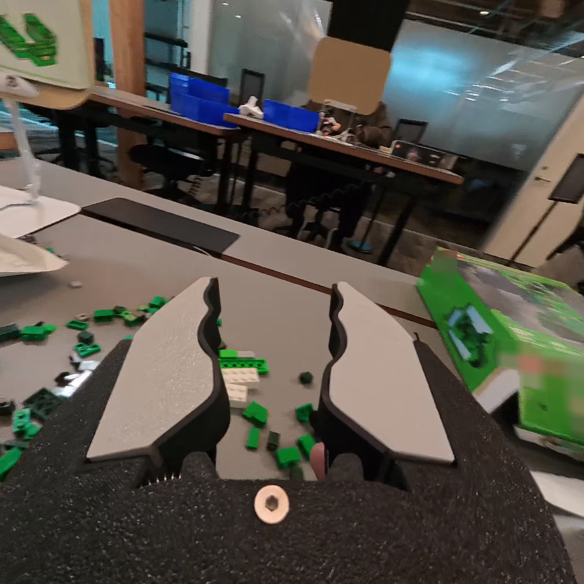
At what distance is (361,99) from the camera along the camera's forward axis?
1.41 metres

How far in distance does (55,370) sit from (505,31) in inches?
165.23

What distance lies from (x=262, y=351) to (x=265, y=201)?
3.29 meters

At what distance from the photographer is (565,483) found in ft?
0.82

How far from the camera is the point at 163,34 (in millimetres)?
3549

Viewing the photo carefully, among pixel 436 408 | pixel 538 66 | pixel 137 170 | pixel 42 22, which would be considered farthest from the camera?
pixel 538 66

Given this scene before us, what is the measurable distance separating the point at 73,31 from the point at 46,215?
0.764 feet

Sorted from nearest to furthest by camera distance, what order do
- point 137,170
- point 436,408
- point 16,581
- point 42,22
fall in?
point 16,581, point 436,408, point 42,22, point 137,170

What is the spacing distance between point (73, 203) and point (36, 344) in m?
0.35

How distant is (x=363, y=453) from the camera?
6.5cm

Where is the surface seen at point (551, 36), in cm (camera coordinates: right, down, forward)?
(230.0, -226.5, 287.8)

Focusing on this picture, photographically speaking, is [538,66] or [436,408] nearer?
[436,408]

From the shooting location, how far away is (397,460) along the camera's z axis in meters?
0.06

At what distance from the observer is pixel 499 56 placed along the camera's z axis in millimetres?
2977

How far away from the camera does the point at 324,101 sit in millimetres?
1446

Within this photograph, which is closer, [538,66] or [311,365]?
[311,365]

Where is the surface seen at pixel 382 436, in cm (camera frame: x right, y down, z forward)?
(2.0, 3.2, 6.4)

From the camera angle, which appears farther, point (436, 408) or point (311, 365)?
point (311, 365)

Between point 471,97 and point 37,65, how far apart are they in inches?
152.50

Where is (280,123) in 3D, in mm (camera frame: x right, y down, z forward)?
(-79, -944, 1697)

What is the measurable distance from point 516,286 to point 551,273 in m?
2.33

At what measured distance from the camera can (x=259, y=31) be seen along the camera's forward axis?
318.4cm

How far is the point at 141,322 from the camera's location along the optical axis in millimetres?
286
